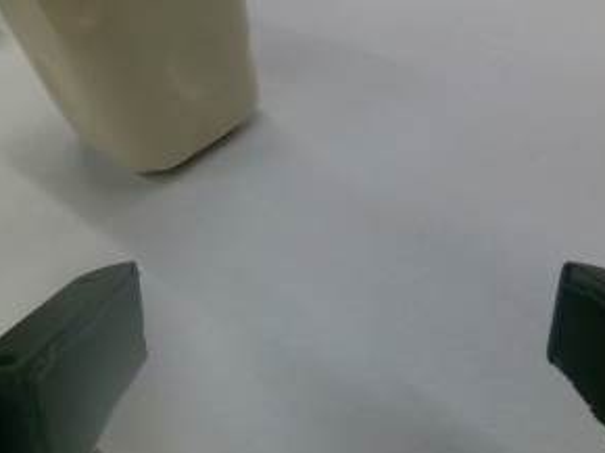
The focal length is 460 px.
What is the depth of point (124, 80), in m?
0.168
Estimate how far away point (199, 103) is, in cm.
19.6
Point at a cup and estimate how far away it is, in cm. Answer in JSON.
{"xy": [140, 72], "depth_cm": 16.9}
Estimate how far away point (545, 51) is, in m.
0.256
